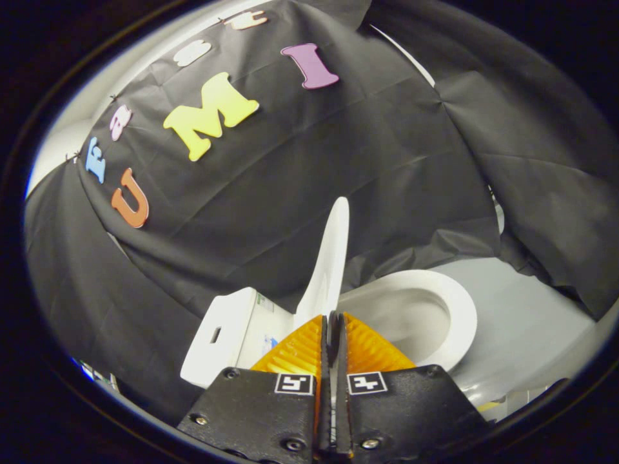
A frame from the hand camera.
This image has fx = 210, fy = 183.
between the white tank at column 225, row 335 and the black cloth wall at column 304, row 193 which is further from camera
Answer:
The black cloth wall is farther.
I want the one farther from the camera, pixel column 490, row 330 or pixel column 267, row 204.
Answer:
Pixel column 267, row 204 is deeper.
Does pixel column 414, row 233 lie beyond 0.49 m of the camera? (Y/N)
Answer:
Y
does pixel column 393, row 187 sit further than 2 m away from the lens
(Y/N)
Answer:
N
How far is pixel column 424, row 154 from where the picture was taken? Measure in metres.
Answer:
I'd estimate 0.740 m.
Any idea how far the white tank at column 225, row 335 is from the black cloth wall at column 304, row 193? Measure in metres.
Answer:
0.711 m
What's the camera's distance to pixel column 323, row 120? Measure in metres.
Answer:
That's 0.735 m.
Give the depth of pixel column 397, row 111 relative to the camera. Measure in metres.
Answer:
Maybe 0.656 m.
